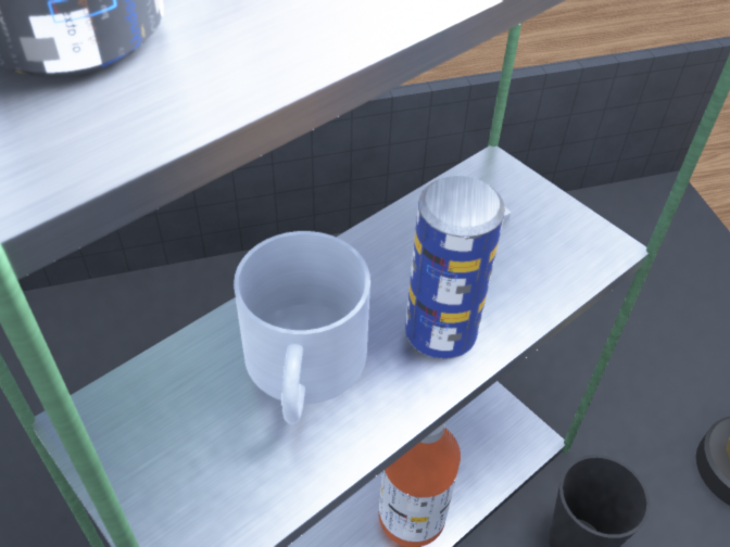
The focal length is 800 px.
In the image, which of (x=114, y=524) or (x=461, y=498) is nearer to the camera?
(x=114, y=524)

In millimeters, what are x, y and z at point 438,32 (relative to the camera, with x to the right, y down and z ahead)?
(27, -87, 288)

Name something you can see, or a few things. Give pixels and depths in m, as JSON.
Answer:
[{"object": "mug", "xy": [303, 299], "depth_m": 0.592}, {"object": "bottle", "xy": [419, 490], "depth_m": 0.705}, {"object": "can", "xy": [452, 264], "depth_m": 0.492}]

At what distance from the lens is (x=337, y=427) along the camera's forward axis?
1.750 feet

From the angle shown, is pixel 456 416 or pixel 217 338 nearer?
pixel 217 338

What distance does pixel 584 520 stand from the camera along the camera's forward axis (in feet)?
2.735

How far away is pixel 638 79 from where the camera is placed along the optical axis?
1049mm

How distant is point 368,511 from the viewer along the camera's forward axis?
2.699ft

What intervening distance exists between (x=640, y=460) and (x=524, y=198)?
1.241 feet

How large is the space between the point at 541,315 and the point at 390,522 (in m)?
0.297

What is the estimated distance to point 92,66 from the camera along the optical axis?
0.259 metres

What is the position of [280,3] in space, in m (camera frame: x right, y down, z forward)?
(-0.031, -0.101, 0.298)

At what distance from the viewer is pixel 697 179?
2242 mm

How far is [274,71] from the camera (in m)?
0.269

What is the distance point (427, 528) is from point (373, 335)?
0.905 feet

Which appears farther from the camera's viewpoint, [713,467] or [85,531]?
[713,467]

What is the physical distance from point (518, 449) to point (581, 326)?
21.4cm

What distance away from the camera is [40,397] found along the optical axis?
259mm
